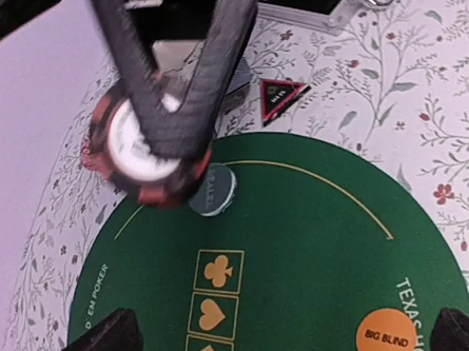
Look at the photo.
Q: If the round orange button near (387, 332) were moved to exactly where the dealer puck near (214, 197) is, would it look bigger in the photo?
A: no
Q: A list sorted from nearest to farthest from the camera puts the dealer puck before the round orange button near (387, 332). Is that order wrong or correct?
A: wrong
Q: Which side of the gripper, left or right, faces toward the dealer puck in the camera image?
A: left
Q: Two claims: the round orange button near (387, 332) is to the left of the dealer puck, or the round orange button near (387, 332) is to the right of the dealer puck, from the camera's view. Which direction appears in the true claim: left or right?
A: right
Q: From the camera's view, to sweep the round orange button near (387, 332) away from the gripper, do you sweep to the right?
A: yes
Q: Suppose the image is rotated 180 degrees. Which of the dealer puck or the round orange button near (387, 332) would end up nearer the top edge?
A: the round orange button
